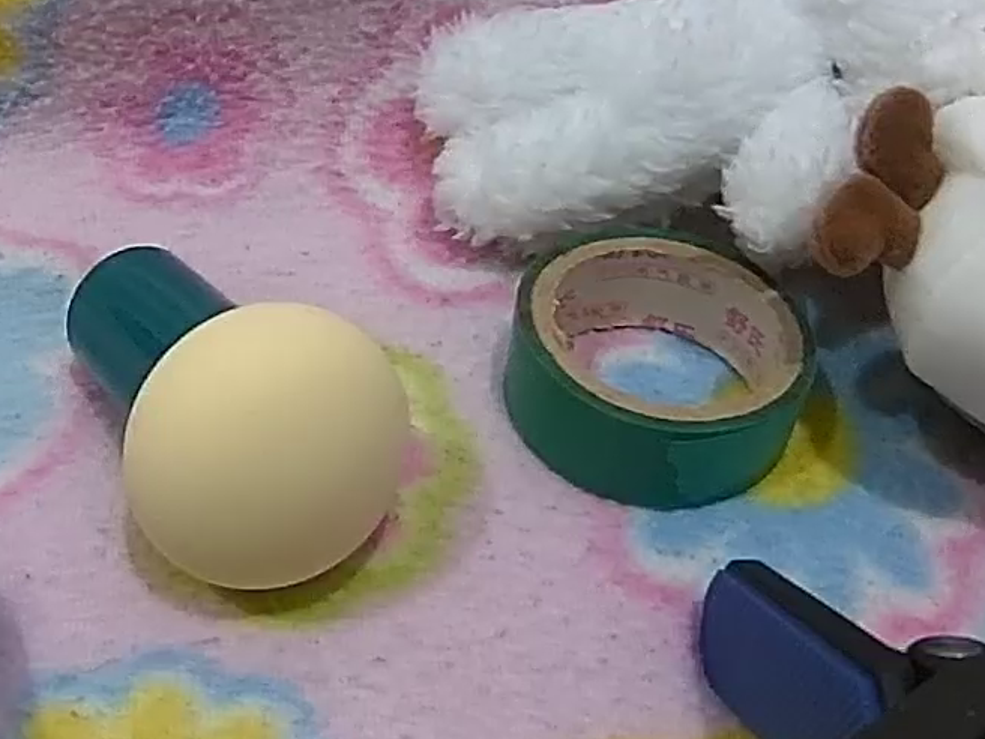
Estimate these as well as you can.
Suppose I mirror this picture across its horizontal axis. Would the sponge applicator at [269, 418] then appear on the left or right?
left
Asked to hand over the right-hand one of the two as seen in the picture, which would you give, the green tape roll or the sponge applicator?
the green tape roll
